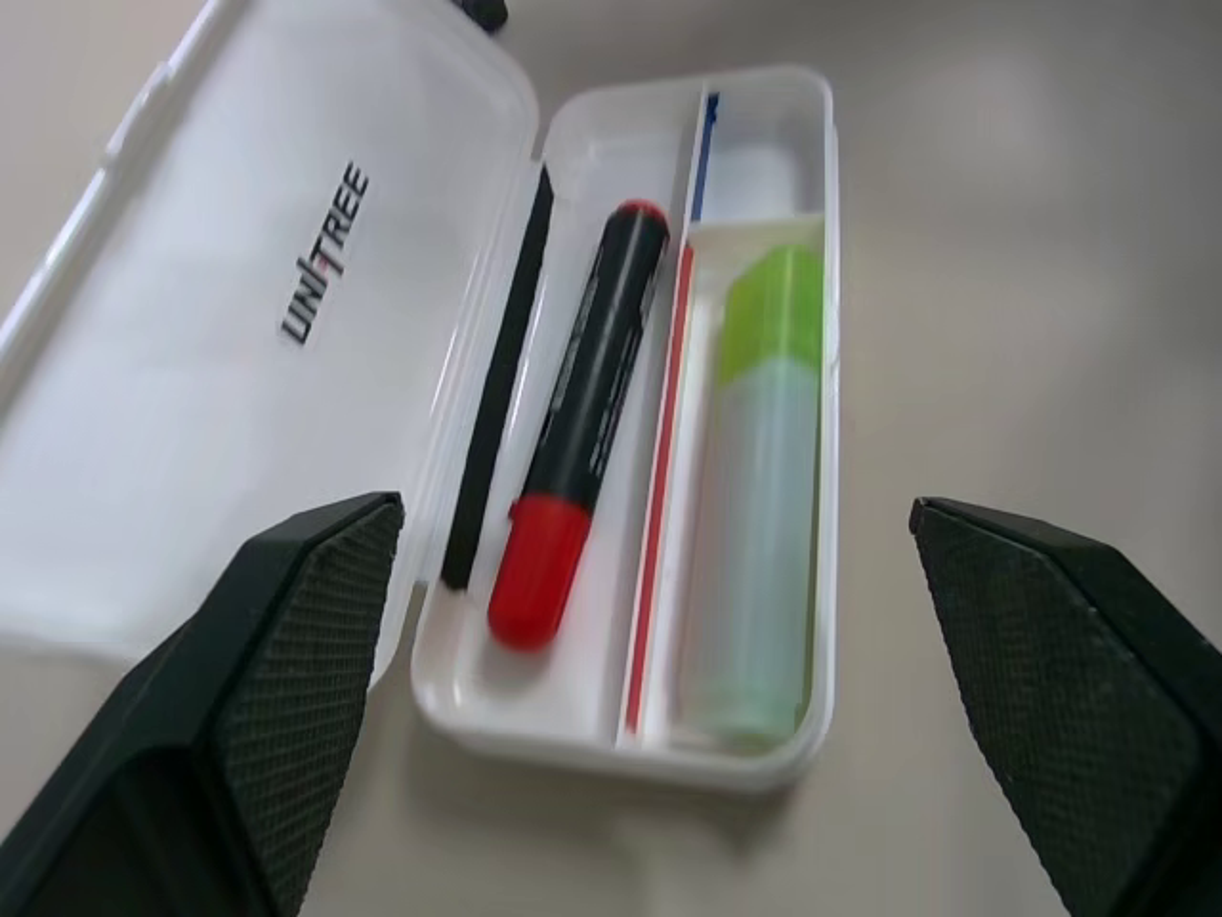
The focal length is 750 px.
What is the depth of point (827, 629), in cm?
13.4
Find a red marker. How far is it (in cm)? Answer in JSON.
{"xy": [554, 514], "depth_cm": 15.4}
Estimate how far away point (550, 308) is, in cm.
19.1
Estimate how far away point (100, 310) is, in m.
0.117
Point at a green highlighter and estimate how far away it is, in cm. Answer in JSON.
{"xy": [745, 658], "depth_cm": 13.2}
